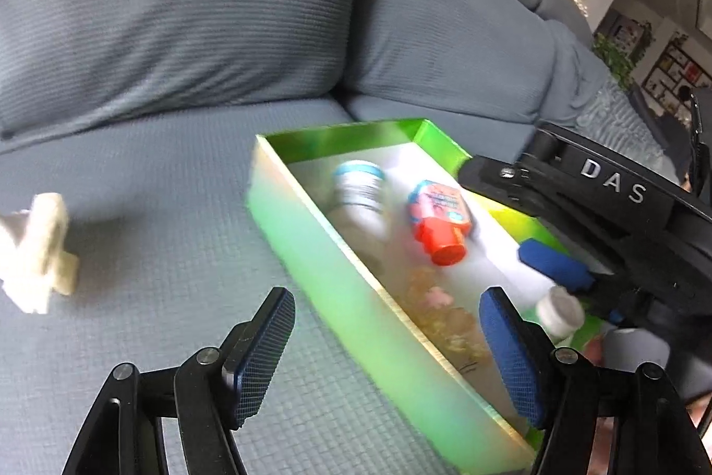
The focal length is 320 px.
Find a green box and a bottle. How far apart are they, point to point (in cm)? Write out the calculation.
Green box: at (411, 371), depth ≈ 15.7 cm
Bottle: at (439, 215), depth ≈ 28.8 cm
Gap in the image plane ≈ 8.7 cm
Depth gap = 28.8 - 15.7 = 13.1 cm
Distance = √(gap in the image plane² + depth gap²) = √(8.7² + 13.1²) = 15.7 cm
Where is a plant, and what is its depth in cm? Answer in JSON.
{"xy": [619, 65], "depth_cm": 142.4}
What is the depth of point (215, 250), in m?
0.215
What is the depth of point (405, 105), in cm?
56.3
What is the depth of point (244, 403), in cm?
6.3
